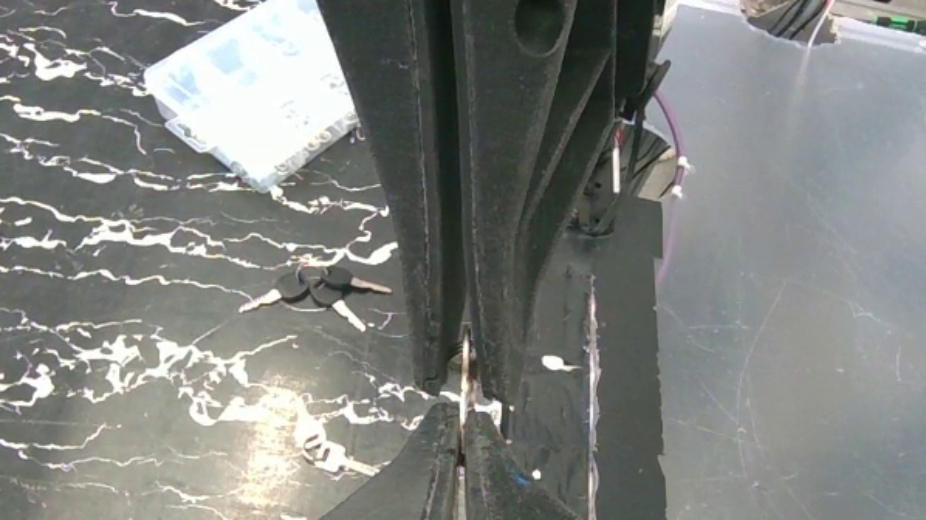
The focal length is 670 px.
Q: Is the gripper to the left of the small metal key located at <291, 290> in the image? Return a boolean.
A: false
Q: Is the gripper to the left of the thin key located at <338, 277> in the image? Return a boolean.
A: false
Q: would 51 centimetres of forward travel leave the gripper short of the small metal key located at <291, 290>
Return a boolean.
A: false
